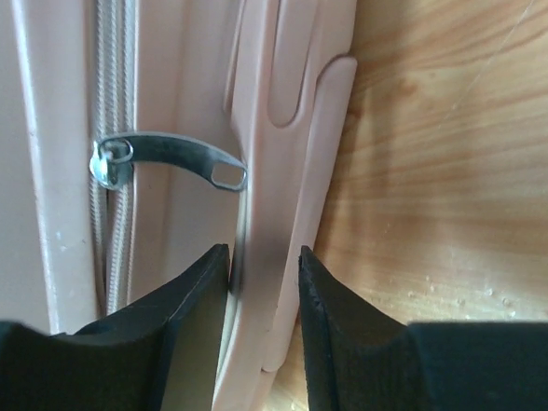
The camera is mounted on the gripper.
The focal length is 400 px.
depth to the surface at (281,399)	10.6 in.
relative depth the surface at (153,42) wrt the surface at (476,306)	-1.6 in.
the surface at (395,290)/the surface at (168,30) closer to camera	The surface at (168,30).
